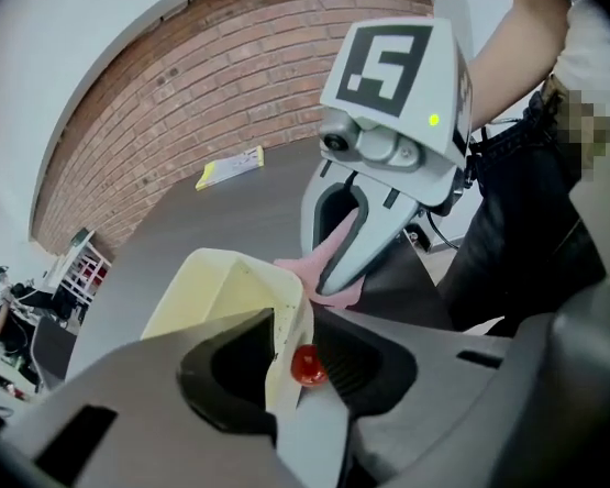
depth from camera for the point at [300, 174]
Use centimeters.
40.9
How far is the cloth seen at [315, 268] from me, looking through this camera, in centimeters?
12.6
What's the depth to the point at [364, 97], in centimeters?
6.8
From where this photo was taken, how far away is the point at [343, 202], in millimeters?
138
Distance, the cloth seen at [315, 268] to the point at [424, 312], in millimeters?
141
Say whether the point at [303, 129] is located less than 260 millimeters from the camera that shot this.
no
